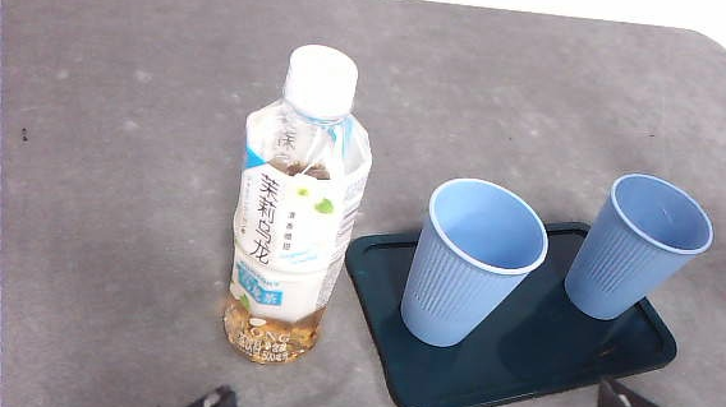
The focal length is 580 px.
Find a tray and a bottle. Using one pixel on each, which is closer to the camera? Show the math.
Tray: at (538, 346), depth ≈ 46.1 cm
Bottle: at (308, 163), depth ≈ 26.7 cm
Compare the depths: 26.7 < 46.1
Closer to the camera: bottle
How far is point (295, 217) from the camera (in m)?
0.282
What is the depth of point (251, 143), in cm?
27.0
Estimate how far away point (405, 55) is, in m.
0.692
